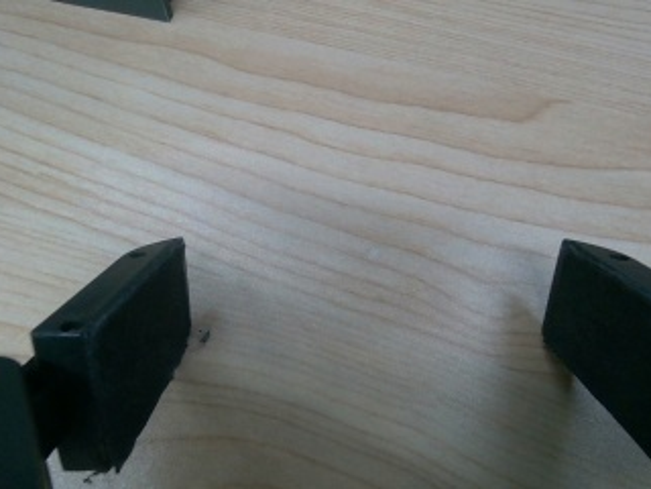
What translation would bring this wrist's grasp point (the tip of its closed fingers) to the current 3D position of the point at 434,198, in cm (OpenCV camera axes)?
(2.1, -1.9, 0.7)

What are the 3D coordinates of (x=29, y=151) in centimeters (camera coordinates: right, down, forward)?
(-8.6, -2.7, 12.8)

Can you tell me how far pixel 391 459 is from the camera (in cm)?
9.1

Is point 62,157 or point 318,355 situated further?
point 62,157

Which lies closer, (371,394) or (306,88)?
(371,394)

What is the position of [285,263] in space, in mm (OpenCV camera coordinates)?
(-10, 5, 111)

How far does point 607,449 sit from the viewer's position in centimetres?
9.1

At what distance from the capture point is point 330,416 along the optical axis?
95 mm

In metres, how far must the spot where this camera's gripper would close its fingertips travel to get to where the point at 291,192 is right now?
0.028

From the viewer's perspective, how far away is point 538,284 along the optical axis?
0.108 metres

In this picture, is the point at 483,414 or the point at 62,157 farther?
the point at 62,157

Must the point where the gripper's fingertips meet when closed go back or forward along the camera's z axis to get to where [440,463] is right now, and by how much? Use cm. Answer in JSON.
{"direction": "back", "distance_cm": 2.2}

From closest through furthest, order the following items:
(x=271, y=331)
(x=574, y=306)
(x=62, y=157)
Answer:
(x=574, y=306) → (x=271, y=331) → (x=62, y=157)

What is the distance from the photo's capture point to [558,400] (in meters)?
0.096

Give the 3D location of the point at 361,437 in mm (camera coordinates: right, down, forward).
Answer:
(7, 40, 93)

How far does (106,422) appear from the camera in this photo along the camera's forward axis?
0.062 meters

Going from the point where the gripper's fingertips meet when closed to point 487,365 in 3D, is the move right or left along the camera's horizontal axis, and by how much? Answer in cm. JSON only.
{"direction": "right", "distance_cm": 2.8}

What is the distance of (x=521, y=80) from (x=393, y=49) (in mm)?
42

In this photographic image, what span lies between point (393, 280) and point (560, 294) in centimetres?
3.7

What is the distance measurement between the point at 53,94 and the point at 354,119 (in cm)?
9.5

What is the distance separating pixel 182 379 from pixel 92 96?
95 mm

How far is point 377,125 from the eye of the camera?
0.431ft

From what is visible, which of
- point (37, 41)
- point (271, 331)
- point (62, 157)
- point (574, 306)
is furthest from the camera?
point (37, 41)

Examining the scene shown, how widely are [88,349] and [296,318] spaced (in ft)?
0.171

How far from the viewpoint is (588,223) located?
4.56 inches

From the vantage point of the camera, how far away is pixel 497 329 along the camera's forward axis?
4.06 inches

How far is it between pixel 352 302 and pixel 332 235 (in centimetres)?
1.9
